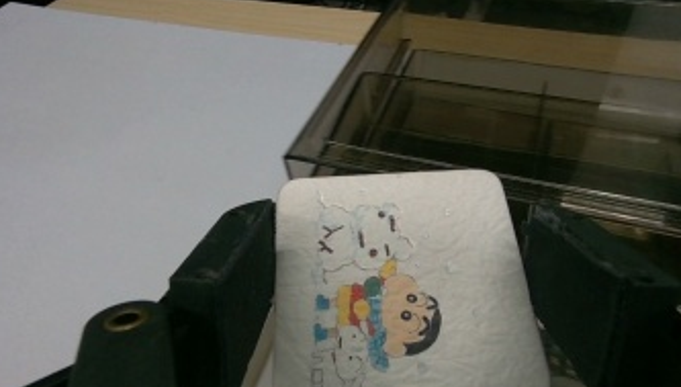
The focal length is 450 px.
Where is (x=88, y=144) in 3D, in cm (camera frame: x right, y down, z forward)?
(-18.2, -3.5, 32.9)

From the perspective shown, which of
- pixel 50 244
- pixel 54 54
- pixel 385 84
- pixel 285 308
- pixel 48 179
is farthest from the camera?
pixel 54 54

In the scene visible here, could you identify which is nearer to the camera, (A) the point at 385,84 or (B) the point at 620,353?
(B) the point at 620,353

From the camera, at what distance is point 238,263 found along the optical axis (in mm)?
71

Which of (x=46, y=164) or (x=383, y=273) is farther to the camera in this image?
(x=46, y=164)

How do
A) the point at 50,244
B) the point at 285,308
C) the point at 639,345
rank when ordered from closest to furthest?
1. the point at 639,345
2. the point at 285,308
3. the point at 50,244

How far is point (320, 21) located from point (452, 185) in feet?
1.25

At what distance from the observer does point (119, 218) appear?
0.910 feet

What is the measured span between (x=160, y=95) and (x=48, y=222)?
130 millimetres

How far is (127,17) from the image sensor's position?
0.49 m

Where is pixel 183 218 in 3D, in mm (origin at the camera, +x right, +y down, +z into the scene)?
(-95, 15, 271)

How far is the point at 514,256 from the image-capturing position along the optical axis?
90mm

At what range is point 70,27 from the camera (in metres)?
0.46

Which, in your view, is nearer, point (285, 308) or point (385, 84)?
point (285, 308)

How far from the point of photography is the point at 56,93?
37.9 cm

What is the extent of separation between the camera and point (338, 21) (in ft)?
1.42

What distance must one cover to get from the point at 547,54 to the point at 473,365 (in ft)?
0.62

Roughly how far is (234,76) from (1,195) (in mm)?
181

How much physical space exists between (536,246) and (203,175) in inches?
9.70

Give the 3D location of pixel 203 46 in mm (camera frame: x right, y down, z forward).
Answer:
(-122, -131, 404)

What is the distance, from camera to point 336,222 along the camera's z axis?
9.4cm

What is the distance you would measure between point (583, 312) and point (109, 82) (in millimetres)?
405

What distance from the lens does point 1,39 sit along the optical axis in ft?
1.49
